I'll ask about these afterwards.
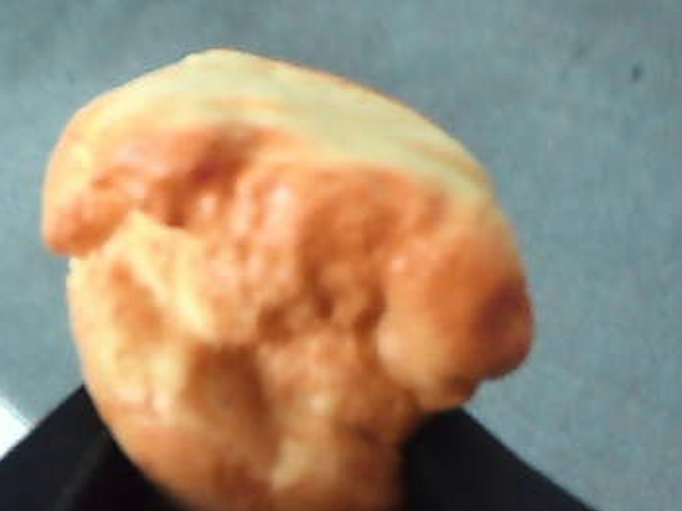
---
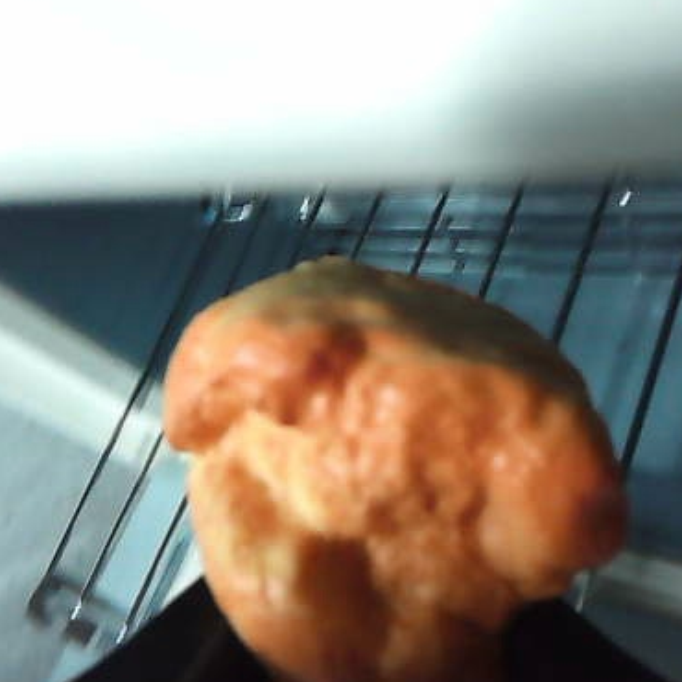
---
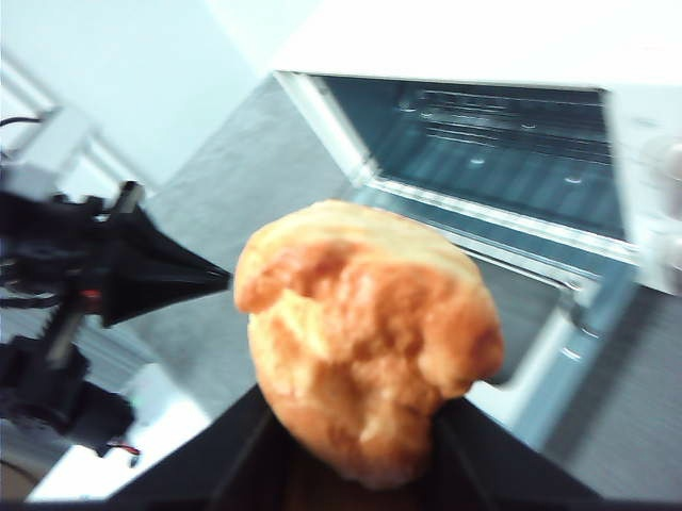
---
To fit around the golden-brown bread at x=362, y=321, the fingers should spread 1.9 inches.
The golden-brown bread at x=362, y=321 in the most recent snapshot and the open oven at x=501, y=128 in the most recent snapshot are 17.6 inches apart.
